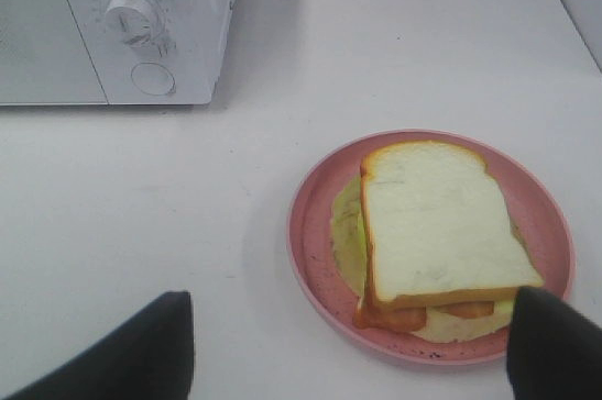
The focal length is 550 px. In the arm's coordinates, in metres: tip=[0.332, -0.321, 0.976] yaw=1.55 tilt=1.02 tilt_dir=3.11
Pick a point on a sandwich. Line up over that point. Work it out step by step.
Sandwich: at (440, 231)
Spot straight below the gripper: below the image
Gap right in the image ≈ 0.072 m
Gap up in the image ≈ 0.156 m
Image right, in the arm's axes = (cos(yaw), sin(yaw)) = (cos(1.55), sin(1.55)) = (0.021, 1.000)
Image up, in the arm's axes = (-sin(yaw), cos(yaw)) = (-1.000, 0.021)
Move = gap right × image right + gap up × image up = 0.072 × (0.021, 1.000) + 0.156 × (-1.000, 0.021) = (-0.154, 0.075) m
New position = tip + move = (0.332, -0.321) + (-0.154, 0.075) = (0.178, -0.246) m
Distance to move = √((-0.154)² + 0.075²) = 0.171 m
Lined up before moving (within 0.02 m)? 0.171 ≥ 0.02, so no
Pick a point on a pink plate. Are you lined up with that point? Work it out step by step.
Pink plate: at (303, 240)
Spot straight below the gripper: below the image
Gap right in the image ≈ -0.024 m
Gap up in the image ≈ 0.173 m
Image right, in the arm's axes = (cos(yaw), sin(yaw)) = (cos(1.55), sin(1.55)) = (0.021, 1.000)
Image up, in the arm's axes = (-sin(yaw), cos(yaw)) = (-1.000, 0.021)
Move = gap right × image right + gap up × image up = -0.024 × (0.021, 1.000) + 0.173 × (-1.000, 0.021) = (-0.174, -0.020) m
New position = tip + move = (0.332, -0.321) + (-0.174, -0.020) = (0.158, -0.341) m
Distance to move = √((-0.174)² + (-0.020)²) = 0.175 m
Lined up (within 0.02 m)? 0.175 ≥ 0.02, so no
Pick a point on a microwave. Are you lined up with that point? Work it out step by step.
Microwave: at (121, 21)
Spot straight below the gripper: below the image
Gap right in the image ≈ -0.168 m
Gap up in the image ≈ 0.313 m
Image right, in the arm's axes = (cos(yaw), sin(yaw)) = (cos(1.55), sin(1.55)) = (0.021, 1.000)
Image up, in the arm's axes = (-sin(yaw), cos(yaw)) = (-1.000, 0.021)
Move = gap right × image right + gap up × image up = -0.168 × (0.021, 1.000) + 0.313 × (-1.000, 0.021) = (-0.317, -0.161) m
New position = tip + move = (0.332, -0.321) + (-0.317, -0.161) = (0.015, -0.482) m
Distance to move = √((-0.317)² + (-0.161)²) = 0.356 m
Lined up (within 0.02 m)? 0.356 ≥ 0.02, so no
